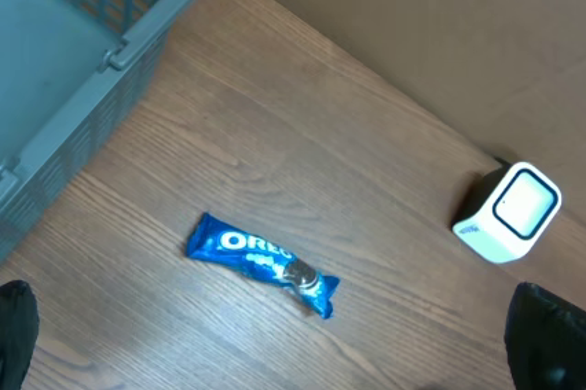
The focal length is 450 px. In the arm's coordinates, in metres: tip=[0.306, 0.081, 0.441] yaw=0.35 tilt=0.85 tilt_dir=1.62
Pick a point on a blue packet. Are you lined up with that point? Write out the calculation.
Blue packet: at (223, 245)
Where the gripper would land, going straight down: (136, 308)
Gap right in the picture ≈ 0.088 m
Gap up in the picture ≈ 0.070 m
Picture right, in the arm's axes = (cos(yaw), sin(yaw)) = (cos(0.35), sin(0.35)) = (0.939, 0.343)
Picture up, in the arm's axes = (-sin(yaw), cos(yaw)) = (-0.343, 0.939)
Move = gap right × picture right + gap up × picture up = 0.088 × (0.939, 0.343) + 0.070 × (-0.343, 0.939) = (0.059, 0.096) m
Goal = tip + move = (0.306, 0.081) + (0.059, 0.096) = (0.365, 0.177) m
Length of the move = √(0.059² + 0.096²) = 0.113 m
Lined up (within 0.02 m)? 0.113 ≥ 0.02, so no
